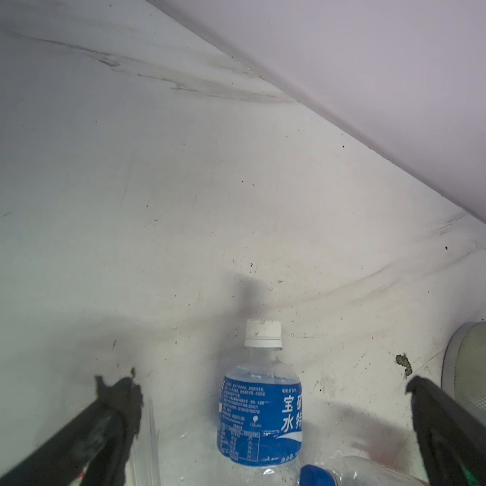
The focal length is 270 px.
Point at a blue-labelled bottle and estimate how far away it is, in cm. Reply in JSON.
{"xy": [262, 416], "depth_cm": 18.6}
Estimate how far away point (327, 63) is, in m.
0.346
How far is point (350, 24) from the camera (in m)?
0.301
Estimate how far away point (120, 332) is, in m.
0.209
